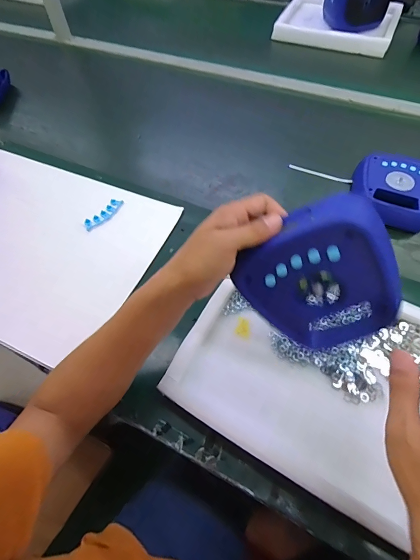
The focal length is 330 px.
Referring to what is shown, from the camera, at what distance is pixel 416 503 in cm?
28.6

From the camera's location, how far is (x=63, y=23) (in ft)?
3.407

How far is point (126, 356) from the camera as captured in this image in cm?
39.2

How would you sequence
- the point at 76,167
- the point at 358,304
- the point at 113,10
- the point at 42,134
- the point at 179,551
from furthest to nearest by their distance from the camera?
the point at 113,10, the point at 42,134, the point at 76,167, the point at 179,551, the point at 358,304

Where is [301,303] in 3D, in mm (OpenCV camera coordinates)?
(106, 26, 385)

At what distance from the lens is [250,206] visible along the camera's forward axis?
342 mm

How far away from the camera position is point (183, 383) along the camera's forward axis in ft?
1.572

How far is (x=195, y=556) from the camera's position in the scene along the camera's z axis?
537mm

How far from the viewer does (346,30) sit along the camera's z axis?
95.6cm

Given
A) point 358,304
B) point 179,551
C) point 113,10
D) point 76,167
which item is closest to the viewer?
point 358,304

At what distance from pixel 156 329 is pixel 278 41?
109.1cm

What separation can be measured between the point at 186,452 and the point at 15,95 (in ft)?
3.705

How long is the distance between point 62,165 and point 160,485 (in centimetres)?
67.9

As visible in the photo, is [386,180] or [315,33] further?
[315,33]

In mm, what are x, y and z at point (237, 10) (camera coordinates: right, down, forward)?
(114, -1099, 1262)

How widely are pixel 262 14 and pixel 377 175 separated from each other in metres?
1.046

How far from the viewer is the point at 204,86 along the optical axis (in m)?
0.975

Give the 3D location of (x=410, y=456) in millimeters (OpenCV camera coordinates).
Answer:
(166, 145, 288)

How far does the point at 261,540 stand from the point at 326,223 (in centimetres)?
73.2

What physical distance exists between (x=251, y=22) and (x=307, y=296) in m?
1.408

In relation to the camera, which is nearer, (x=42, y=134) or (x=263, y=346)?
(x=263, y=346)

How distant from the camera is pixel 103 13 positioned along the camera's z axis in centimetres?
153.7
